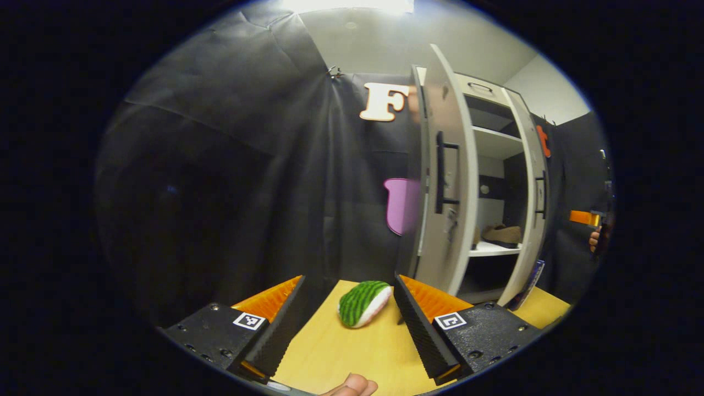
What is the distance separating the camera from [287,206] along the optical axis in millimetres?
528

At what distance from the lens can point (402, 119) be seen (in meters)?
0.760

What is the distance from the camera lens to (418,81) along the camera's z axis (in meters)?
0.442

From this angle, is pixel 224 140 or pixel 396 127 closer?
pixel 224 140

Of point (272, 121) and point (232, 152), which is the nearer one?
point (232, 152)

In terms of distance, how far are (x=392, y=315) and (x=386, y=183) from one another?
0.644 m

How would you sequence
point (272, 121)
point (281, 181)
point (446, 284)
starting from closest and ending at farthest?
1. point (446, 284)
2. point (272, 121)
3. point (281, 181)

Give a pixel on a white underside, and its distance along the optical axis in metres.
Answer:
[377,303], 0.495 metres

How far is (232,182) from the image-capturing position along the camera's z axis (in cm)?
32.5

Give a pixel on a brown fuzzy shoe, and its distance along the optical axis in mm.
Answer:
(500, 234), 443 mm

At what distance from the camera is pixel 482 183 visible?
0.631m

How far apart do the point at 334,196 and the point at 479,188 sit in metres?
0.666

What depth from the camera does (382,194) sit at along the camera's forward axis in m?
0.795

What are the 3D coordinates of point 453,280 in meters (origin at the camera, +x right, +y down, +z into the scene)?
(0.145, 0.130, 0.196)

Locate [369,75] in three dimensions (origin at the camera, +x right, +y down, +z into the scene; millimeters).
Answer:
(107, -839, 789)

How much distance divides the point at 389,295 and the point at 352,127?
864 mm

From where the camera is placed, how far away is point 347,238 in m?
0.823

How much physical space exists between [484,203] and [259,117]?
36.17 inches

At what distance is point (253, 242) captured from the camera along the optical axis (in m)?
0.390
